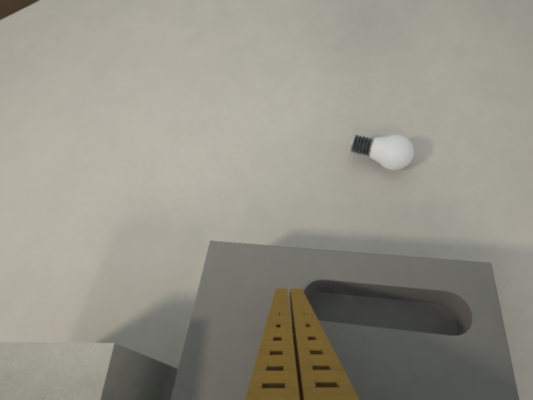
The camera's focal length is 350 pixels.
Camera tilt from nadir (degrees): 33
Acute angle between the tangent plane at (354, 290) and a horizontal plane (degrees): 90
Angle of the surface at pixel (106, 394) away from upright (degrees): 0
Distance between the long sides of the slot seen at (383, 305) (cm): 1.6
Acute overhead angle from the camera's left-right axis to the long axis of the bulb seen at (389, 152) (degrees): 23
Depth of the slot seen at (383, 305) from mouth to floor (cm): 1.6
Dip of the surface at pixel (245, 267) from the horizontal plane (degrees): 0
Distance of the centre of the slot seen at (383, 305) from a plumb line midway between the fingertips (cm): 3.5
